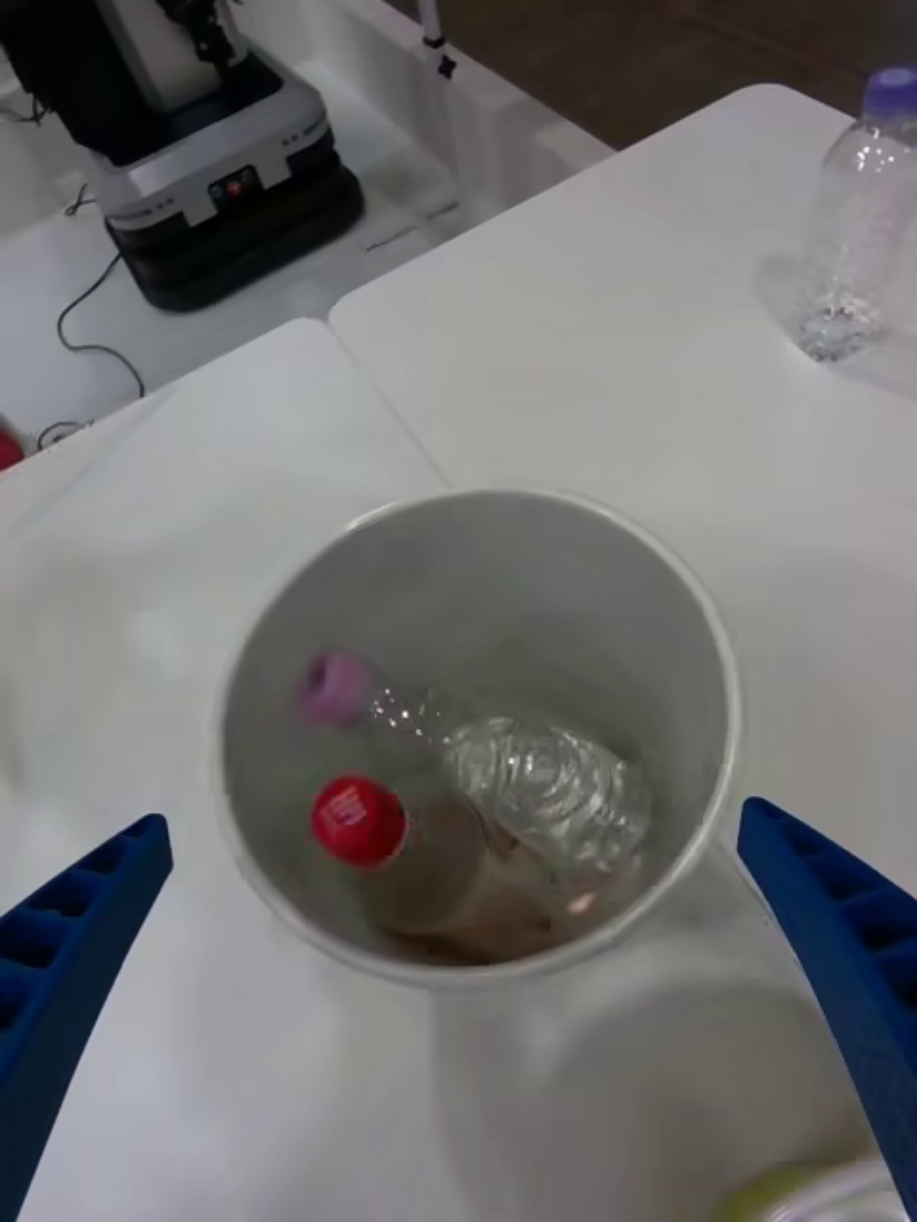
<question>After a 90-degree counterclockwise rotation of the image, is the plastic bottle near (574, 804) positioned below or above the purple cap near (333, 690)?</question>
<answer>above</answer>
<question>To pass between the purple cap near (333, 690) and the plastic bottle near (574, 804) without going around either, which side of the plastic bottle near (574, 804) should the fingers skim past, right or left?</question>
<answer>left</answer>
